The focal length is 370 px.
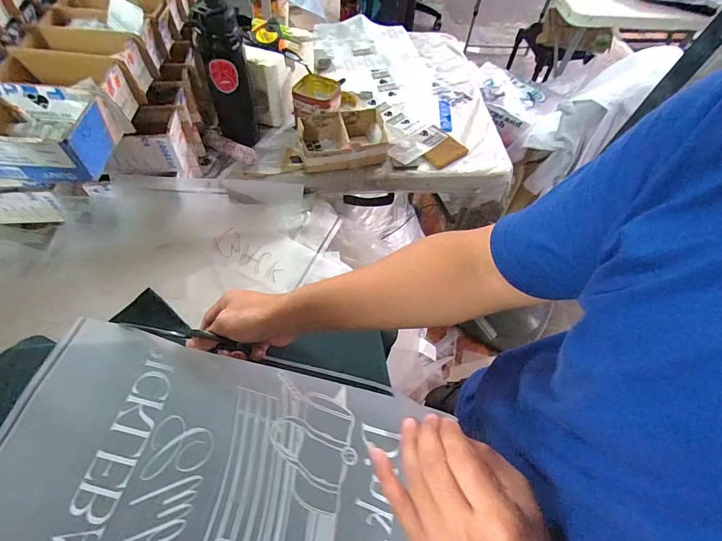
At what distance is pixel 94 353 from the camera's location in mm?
462

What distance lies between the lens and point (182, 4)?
73.0cm

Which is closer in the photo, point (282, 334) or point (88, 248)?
point (282, 334)

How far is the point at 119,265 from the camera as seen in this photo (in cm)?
65.1

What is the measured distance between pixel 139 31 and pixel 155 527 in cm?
70.8

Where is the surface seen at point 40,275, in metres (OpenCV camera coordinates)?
(-0.546, 0.009, 0.634)

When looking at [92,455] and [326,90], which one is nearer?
[92,455]

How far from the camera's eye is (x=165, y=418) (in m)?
0.431

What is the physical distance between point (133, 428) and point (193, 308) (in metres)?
0.232

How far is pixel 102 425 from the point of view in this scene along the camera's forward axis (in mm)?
426

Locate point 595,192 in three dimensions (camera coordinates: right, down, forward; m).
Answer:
(0.161, -0.053, 0.256)

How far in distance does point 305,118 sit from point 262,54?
141 millimetres

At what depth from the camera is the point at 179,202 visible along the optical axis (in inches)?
26.49

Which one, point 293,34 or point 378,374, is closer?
point 378,374

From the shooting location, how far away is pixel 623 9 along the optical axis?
1.317 m

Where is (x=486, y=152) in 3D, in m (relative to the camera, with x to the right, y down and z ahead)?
(0.294, -0.277, 0.869)

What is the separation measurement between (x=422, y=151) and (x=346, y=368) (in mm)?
557

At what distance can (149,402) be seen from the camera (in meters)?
0.440

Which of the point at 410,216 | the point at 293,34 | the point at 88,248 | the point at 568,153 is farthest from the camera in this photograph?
the point at 410,216

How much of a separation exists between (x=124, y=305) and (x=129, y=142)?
271 mm

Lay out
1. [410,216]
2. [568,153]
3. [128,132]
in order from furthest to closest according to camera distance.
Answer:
[410,216], [568,153], [128,132]

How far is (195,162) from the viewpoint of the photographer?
0.720m

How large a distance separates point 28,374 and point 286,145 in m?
0.607
